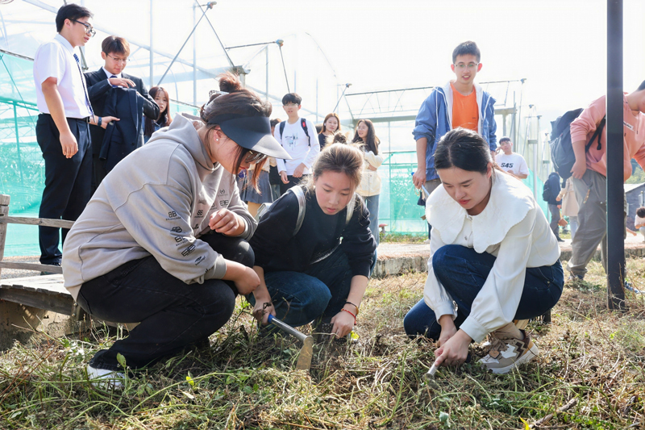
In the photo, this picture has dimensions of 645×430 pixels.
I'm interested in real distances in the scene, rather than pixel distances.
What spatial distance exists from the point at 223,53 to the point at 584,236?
7387mm

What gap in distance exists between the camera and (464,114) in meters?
3.33

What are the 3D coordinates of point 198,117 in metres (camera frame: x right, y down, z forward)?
(-0.56, -0.44, 1.99)

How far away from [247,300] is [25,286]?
1.45 metres

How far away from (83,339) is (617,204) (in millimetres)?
3328

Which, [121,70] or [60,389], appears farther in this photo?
[121,70]

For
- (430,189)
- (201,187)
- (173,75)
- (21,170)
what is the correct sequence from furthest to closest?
1. (173,75)
2. (21,170)
3. (430,189)
4. (201,187)

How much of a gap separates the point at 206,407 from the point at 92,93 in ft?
9.31

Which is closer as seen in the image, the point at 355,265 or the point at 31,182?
the point at 355,265

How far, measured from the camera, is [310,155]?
5031 mm

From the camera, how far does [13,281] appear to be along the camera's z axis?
277 centimetres

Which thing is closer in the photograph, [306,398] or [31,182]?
[306,398]

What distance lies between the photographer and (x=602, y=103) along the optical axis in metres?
3.35

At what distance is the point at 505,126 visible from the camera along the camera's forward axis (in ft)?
43.8

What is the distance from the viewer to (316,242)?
89.0 inches

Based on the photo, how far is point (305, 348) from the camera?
1.80 meters

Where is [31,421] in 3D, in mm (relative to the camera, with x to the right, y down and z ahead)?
(-939, 665, 1419)

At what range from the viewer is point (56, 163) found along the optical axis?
2902 mm

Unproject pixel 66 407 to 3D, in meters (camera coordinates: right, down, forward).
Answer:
(-0.87, 0.66, 1.50)

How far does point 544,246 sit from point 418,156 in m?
1.54

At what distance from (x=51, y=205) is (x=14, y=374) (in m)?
1.51

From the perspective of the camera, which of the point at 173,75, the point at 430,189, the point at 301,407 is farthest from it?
the point at 173,75

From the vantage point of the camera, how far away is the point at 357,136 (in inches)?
197
